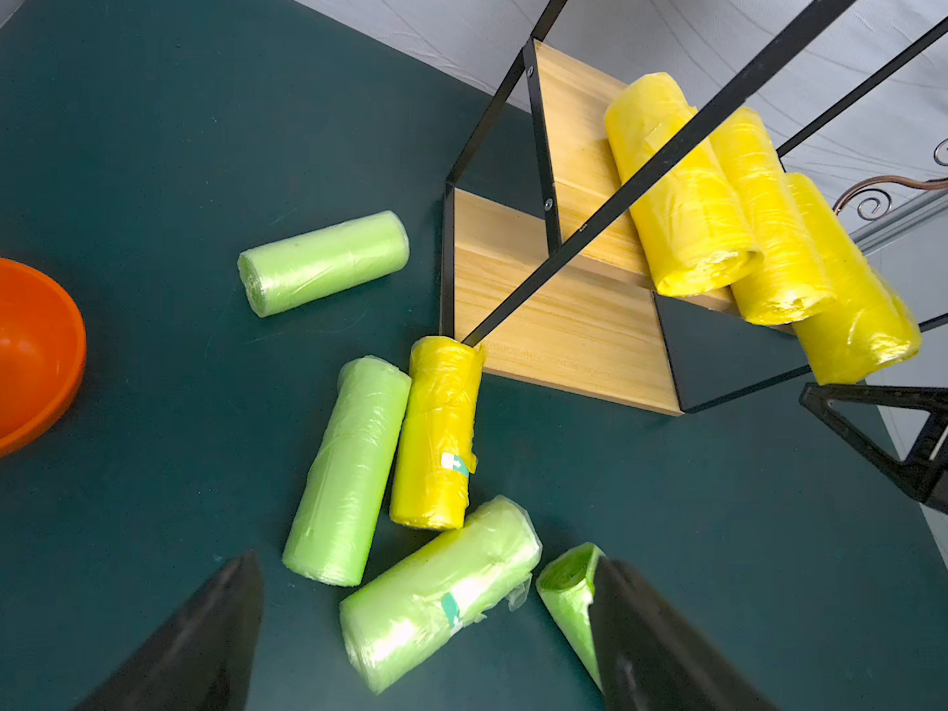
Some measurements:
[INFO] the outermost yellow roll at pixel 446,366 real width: 5.2 cm.
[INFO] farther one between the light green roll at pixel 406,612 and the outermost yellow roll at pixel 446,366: The outermost yellow roll.
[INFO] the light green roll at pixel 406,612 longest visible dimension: 14.0 cm.
